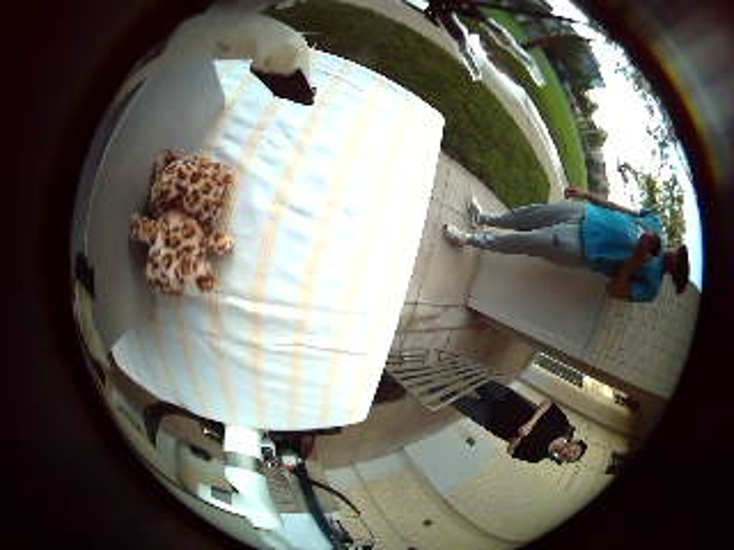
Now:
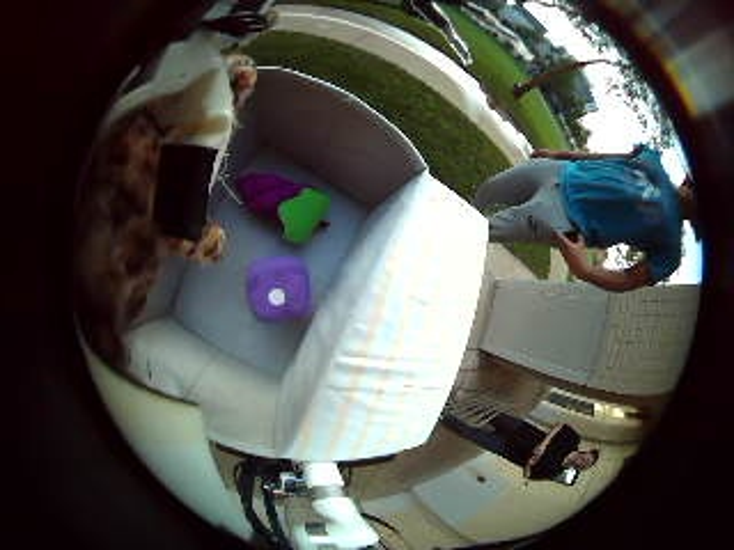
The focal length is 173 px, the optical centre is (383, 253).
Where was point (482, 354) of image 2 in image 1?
[470, 311]
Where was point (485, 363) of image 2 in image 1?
[472, 321]
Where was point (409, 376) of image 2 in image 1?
[298, 331]
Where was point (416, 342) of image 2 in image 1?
[297, 278]
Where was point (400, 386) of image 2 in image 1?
[286, 343]
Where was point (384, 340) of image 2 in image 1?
[240, 268]
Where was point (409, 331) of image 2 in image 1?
[281, 257]
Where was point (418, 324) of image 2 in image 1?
[296, 248]
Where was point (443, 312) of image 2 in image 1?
[348, 234]
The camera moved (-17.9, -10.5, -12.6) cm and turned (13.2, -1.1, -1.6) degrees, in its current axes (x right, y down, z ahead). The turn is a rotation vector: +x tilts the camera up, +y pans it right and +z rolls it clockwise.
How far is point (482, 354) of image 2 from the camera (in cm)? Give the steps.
Same point in image 1: (470, 311)
Lens distortion: too large to triangulate
Depth ≈ 156.3 cm
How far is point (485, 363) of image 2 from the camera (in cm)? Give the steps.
Same point in image 1: (472, 321)
Lens distortion: too large to triangulate
Depth ≈ 158.9 cm
